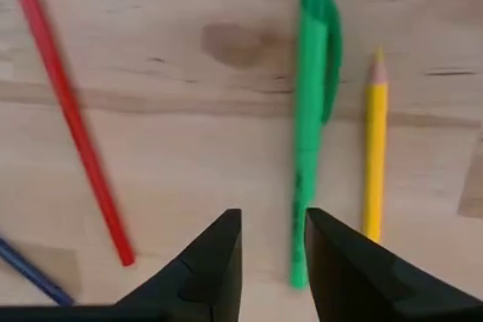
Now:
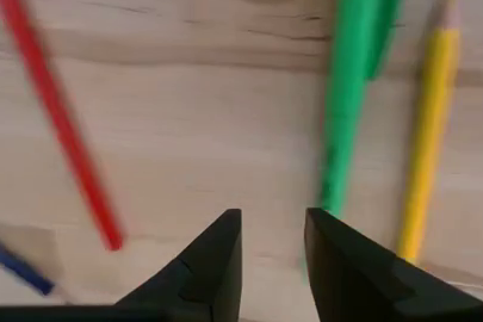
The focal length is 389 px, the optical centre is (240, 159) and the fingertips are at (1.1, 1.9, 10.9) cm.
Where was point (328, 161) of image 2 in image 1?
[297, 186]
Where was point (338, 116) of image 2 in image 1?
[302, 150]
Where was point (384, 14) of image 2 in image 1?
[329, 72]
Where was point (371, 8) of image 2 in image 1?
[320, 68]
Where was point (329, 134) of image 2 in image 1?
[296, 164]
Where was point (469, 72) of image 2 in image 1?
[400, 114]
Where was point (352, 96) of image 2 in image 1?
[312, 133]
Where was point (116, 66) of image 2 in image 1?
[133, 114]
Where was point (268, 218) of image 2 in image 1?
[253, 237]
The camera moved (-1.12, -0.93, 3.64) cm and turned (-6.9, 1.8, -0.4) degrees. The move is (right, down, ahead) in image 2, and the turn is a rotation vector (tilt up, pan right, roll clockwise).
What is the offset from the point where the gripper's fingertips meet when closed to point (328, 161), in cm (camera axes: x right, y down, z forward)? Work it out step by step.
In image 1: (297, 186)
Lens distortion: small
With the camera's turn undone = (297, 186) rotated by (6.9, -1.8, 0.4) degrees = (284, 139)
Shift in x = 284 − 328 = -44 px
Pixels from centre = 284 − 240 = 44 px
Depth = (focal length × move right − pixels from centre × move ahead) / shift = (389 × (-1.12) − 44 × 3.64) / (-44) = (-435.68 − 160.16) / (-44) = -595.84 / (-44) = 13.5 cm
Right of the camera = (x − centre x) × depth / focal length = (328 − 240) × 13.5 / 389 = 3.1 cm
Down from the camera = (y − centre y) × depth / focal length = (161 − 159) × 13.5 / 389 = 0.1 cm
Offset = (right, down, depth) − fingertips = (3.1, 0.1, 13.5) − (1.1, 1.9, 10.9) = (2.0, -1.8, 2.6) cm
Would the fingertips close on that exact spot? no
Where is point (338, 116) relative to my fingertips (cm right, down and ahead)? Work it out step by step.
In image 1: (302, 150)
Lens distortion: small
With the camera's turn undone = (302, 150) rotated by (6.9, -1.8, 0.4) degrees = (290, 103)
Shift in x = 290 − 338 = -48 px
Pixels from centre = 290 − 240 = 50 px
Depth = (focal length × move right − pixels from centre × move ahead) / shift = (389 × (-1.12) − 50 × 3.64) / (-48) = (-435.68 − 182) / (-48) = -617.68 / (-48) = 12.9 cm
Right of the camera = (x − centre x) × depth / focal length = (338 − 240) × 12.9 / 389 = 3.2 cm
Down from the camera = (y − centre y) × depth / focal length = (116 − 159) × 12.9 / 389 = -1.4 cm
Offset = (right, down, depth) − fingertips = (3.2, -1.4, 12.9) − (1.1, 1.9, 10.9) = (2.1, -3.3, 2.0) cm
Would the fingertips close on that exact spot? no
